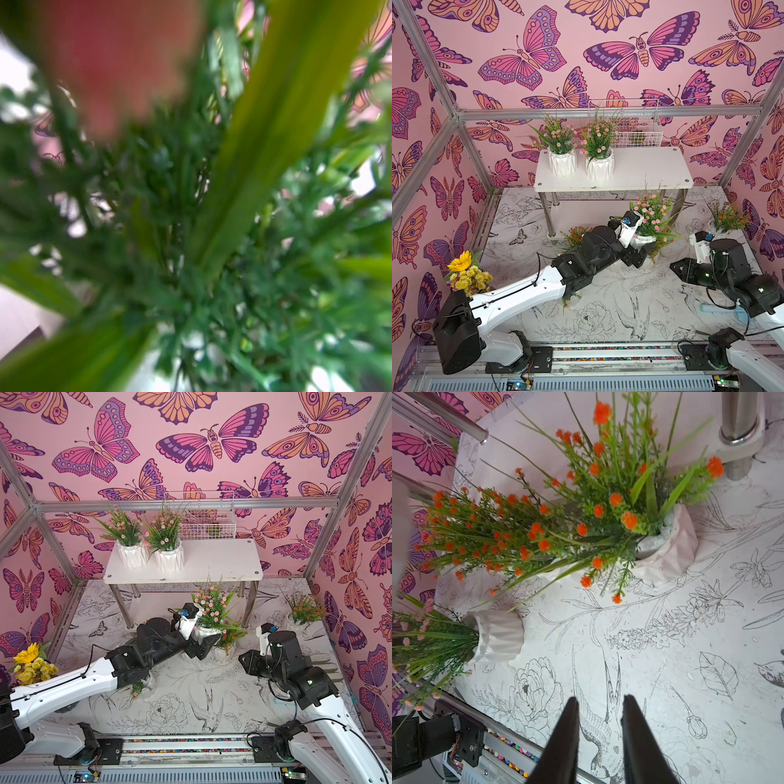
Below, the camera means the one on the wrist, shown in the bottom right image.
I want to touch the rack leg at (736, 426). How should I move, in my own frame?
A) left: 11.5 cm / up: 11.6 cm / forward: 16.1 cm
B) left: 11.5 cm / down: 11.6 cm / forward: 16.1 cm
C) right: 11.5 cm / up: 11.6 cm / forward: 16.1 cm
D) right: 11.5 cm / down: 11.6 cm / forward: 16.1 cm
C)
